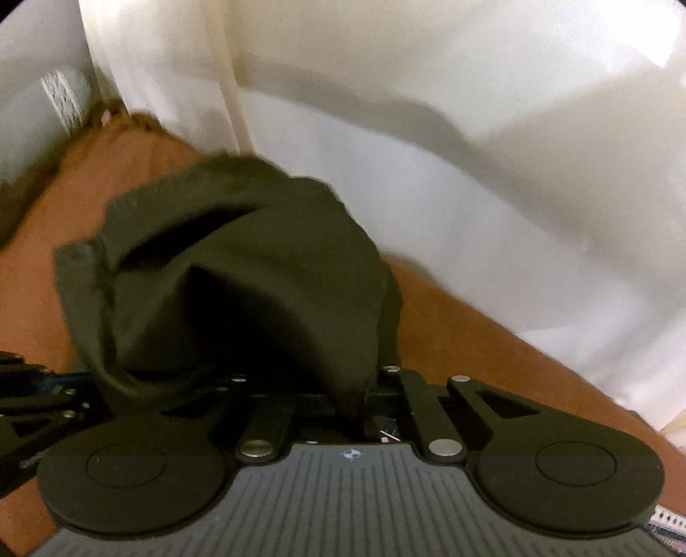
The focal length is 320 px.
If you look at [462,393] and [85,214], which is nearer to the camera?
[462,393]

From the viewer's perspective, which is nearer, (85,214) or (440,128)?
(440,128)

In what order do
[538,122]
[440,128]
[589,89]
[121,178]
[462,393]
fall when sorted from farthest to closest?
[121,178] → [440,128] → [538,122] → [589,89] → [462,393]

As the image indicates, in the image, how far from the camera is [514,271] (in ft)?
0.750

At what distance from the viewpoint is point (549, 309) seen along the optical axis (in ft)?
0.740

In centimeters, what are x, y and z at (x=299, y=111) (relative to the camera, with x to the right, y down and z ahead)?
(-3.9, -14.4, 25.3)

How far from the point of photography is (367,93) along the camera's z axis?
20.7 centimetres

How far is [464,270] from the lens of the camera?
0.260 metres

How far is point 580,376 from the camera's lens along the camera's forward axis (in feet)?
0.780

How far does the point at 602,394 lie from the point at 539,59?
28.9 centimetres

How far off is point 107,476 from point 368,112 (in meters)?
0.248

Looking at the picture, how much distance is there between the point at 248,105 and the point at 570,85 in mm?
283

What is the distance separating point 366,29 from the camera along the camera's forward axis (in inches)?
6.68

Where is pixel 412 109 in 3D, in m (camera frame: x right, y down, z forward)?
(0.046, -0.114, 0.196)

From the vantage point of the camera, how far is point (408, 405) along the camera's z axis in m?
0.073

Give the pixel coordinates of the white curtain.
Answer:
(471, 150)

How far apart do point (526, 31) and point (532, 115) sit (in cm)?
5.3

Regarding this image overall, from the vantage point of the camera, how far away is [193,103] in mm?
329
